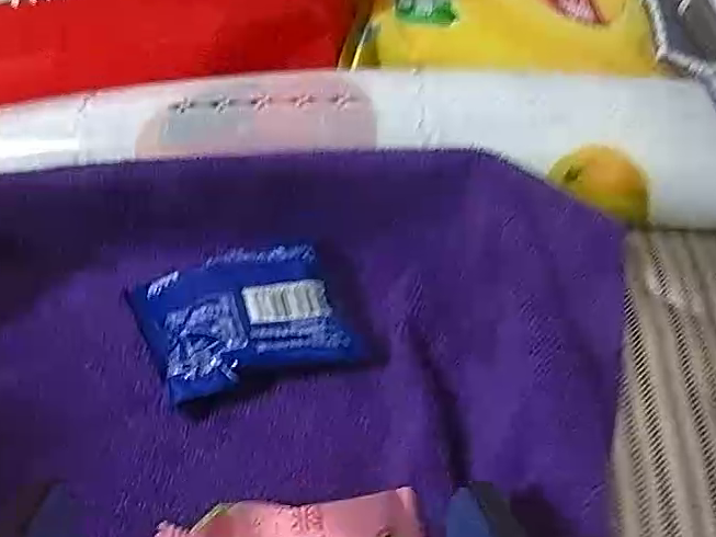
<question>How about the blue packet at x=261, y=308, does it exceed 1.3 in across? Return a boolean.</question>
<answer>True</answer>
<question>closer one? the yellow pack at x=475, y=7 / the blue packet at x=261, y=308
Reply in plain English.</question>
<answer>The blue packet is in front.</answer>
